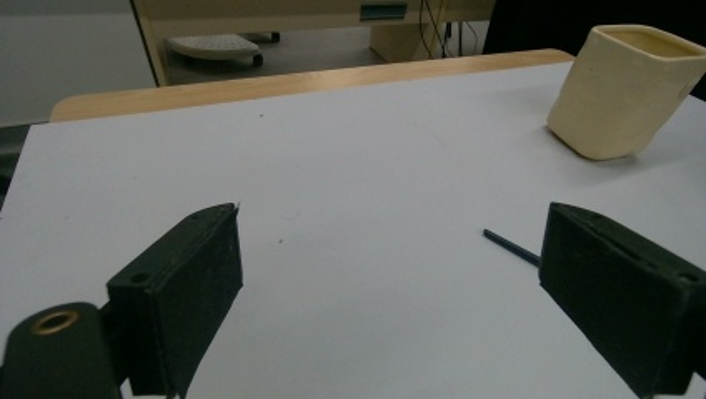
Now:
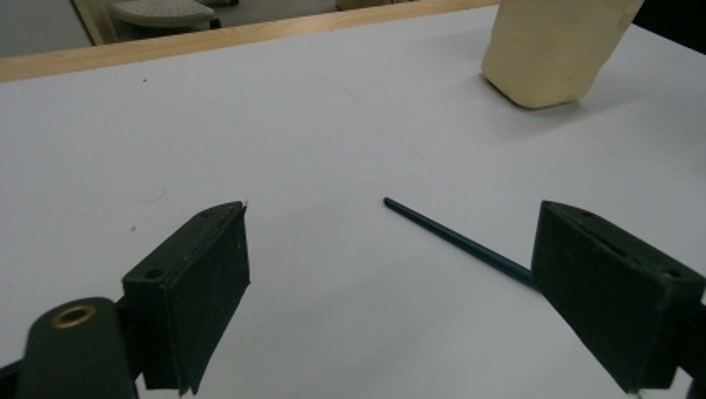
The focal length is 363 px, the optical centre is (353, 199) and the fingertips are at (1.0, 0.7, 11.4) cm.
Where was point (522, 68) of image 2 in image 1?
[589, 126]
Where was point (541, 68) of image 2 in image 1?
[609, 127]
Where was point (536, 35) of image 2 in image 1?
[606, 99]
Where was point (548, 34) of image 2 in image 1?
[616, 98]
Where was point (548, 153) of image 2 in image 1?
[614, 200]
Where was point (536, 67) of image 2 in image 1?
[604, 125]
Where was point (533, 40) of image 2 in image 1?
[603, 103]
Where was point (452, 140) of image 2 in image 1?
[528, 183]
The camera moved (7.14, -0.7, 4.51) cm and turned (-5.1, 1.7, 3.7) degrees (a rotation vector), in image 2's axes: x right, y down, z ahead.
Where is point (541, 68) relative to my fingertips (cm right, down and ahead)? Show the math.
In image 1: (609, 127)
Lens distortion: small
Without the rotation = (609, 127) rotated by (5.1, -1.7, -3.7) degrees = (593, 78)
Disparity in x = 593 - 541 = 52 px
Pixels from centre = 593 - 353 = 240 px
Depth = (focal length × move right - pixels from centre × move ahead) / disparity = (363 × 7.14 - 240 × 4.51) / 52 = (2591.82 - 1082.4) / 52 = 1509.42 / 52 = 29.0 cm
Right of the camera ≈ 15.2 cm
Down from the camera ≈ -10.6 cm
Offset = (right, down, depth) - fingertips = (15.2, -10.6, 29.0) - (1.0, 0.7, 11.4) = (14.2, -11.3, 17.6) cm
Between the fingers? no
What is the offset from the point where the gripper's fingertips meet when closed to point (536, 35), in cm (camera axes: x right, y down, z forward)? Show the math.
In image 1: (606, 99)
Lens distortion: small
Without the rotation = (606, 99) rotated by (5.1, -1.7, -3.7) degrees = (590, 50)
Disparity in x = 590 - 536 = 54 px
Pixels from centre = 590 - 353 = 237 px
Depth = (focal length × move right - pixels from centre × move ahead) / disparity = (363 × 7.14 - 237 × 4.51) / 54 = (2591.82 - 1068.87) / 54 = 1522.95 / 54 = 28.2 cm
Right of the camera ≈ 14.5 cm
Down from the camera ≈ -12.9 cm
Offset = (right, down, depth) - fingertips = (14.5, -12.9, 28.2) - (1.0, 0.7, 11.4) = (13.5, -13.6, 16.8) cm
Between the fingers? no
